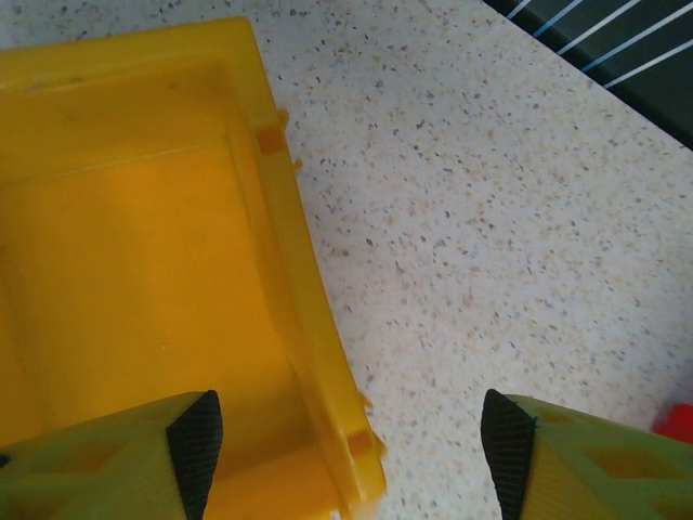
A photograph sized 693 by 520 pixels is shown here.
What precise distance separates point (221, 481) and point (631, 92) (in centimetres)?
30.1

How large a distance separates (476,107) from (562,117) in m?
0.055

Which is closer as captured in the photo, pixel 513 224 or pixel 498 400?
pixel 498 400

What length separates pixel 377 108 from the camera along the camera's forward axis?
206 mm

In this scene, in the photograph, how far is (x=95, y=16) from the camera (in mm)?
174

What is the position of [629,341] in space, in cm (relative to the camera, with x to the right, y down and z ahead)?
(16.6, 4.8, 24.5)

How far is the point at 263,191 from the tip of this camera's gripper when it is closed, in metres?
0.063

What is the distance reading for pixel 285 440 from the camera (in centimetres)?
18.8

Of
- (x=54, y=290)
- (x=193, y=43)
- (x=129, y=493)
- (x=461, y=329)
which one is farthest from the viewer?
(x=461, y=329)

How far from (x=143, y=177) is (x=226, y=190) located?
0.034m

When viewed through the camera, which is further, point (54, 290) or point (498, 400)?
point (54, 290)

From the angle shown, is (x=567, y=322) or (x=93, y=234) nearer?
(x=93, y=234)

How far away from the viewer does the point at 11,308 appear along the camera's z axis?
163 mm

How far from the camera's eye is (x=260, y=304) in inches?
7.39

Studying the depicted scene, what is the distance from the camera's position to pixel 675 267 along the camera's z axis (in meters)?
0.256

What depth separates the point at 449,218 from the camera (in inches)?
8.47

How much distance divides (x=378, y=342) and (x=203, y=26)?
5.81 inches

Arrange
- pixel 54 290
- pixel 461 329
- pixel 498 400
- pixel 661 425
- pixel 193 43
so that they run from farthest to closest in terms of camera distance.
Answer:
pixel 661 425
pixel 461 329
pixel 54 290
pixel 193 43
pixel 498 400

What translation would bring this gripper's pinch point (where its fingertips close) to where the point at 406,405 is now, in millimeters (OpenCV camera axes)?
(28, 38, 114)

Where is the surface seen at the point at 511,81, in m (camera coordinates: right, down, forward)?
(0.090, -0.096, 0.227)

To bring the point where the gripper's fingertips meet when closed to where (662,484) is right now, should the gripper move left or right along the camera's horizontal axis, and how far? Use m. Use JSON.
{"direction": "right", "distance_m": 0.041}

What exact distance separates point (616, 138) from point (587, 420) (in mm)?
231

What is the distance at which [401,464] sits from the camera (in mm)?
205

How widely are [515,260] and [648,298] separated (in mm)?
95

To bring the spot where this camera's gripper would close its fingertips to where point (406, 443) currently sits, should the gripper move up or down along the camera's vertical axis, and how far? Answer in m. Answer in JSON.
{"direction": "down", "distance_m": 0.056}

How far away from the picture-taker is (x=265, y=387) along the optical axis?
0.614 feet

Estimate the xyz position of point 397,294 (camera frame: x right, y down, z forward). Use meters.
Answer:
(0.025, 0.017, 0.207)
